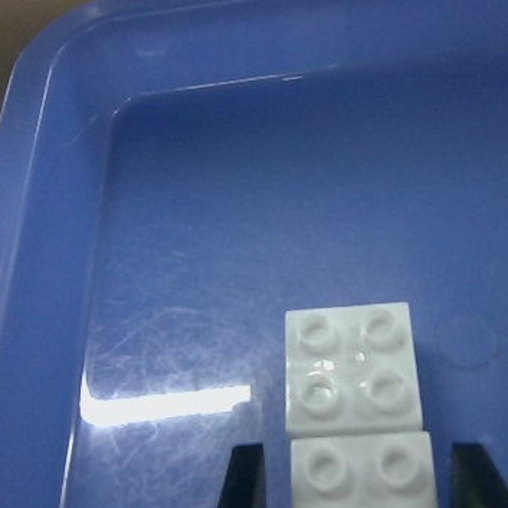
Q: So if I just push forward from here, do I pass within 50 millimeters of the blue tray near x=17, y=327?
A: No
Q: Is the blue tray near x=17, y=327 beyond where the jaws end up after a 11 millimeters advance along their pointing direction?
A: Yes
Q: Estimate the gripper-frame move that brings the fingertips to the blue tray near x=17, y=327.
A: 91 millimeters left, 32 millimeters up, 25 millimeters forward
